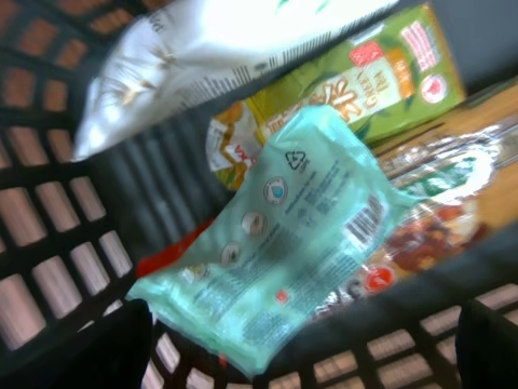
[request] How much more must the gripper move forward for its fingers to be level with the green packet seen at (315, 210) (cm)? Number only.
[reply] 7.3
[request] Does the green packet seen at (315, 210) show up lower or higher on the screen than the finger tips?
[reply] higher
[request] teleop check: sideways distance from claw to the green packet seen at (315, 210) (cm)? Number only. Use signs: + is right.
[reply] 0.8
